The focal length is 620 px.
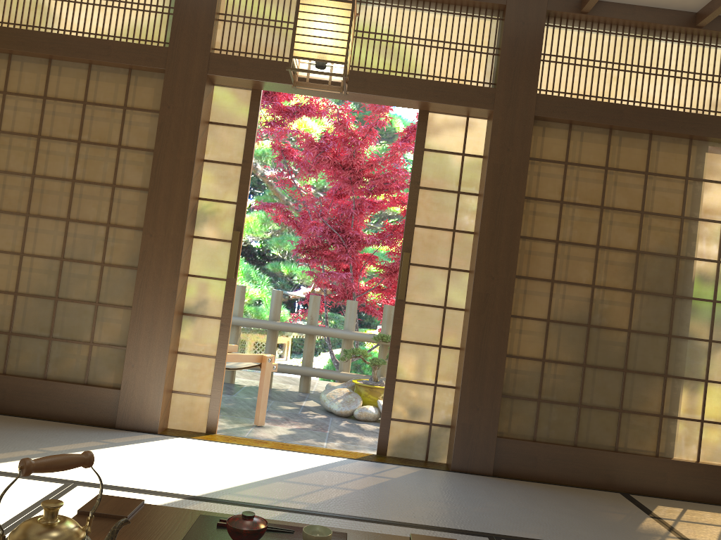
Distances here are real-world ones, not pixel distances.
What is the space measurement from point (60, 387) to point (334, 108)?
3.49m

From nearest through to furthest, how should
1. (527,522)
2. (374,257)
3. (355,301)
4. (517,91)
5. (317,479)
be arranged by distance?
1. (527,522)
2. (317,479)
3. (517,91)
4. (355,301)
5. (374,257)

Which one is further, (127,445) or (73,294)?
(73,294)

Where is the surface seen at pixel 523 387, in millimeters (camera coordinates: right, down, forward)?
(1014, 734, 3885)

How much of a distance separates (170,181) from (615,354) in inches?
117

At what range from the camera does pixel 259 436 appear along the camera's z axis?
4456mm

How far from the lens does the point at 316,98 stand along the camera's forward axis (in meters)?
7.28

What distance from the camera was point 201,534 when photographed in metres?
1.55

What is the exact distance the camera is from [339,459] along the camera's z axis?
3.70 meters

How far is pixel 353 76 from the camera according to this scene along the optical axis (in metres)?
3.87

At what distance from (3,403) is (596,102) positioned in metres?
4.10

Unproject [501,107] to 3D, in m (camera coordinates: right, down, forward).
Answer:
(0.87, -1.00, 3.86)

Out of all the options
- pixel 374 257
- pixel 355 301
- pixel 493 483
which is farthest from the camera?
pixel 374 257

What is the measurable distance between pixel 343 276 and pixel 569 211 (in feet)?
9.82

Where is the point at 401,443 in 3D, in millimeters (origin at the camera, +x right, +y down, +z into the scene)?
(262, 1106, 3978)

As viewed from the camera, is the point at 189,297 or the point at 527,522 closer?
the point at 527,522

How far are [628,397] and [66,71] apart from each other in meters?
4.08

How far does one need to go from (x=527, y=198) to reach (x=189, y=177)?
210 cm

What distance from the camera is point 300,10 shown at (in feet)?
7.90

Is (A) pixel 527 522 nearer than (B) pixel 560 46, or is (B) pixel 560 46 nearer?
(A) pixel 527 522

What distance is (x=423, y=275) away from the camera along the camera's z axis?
402 cm

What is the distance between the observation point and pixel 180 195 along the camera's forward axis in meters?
3.83

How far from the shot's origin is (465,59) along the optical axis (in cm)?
396
